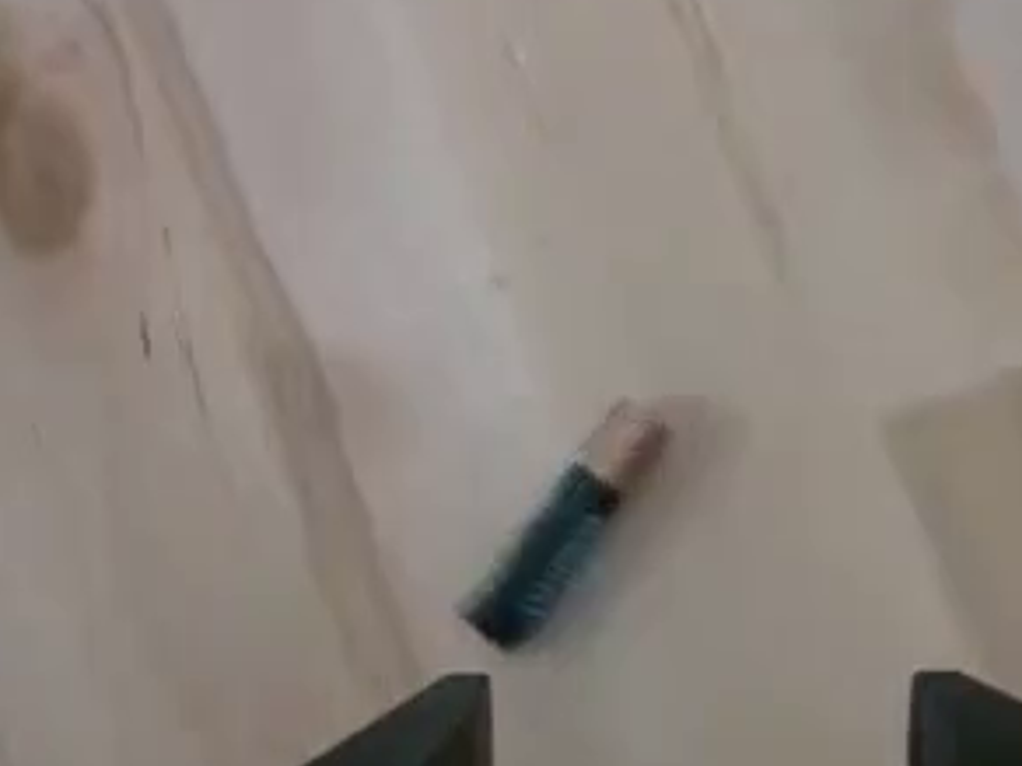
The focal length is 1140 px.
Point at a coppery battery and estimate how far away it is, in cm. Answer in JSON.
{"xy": [540, 568], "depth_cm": 18.2}
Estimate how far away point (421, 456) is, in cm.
18.6
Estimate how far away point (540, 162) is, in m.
0.194
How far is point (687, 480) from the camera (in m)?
0.188
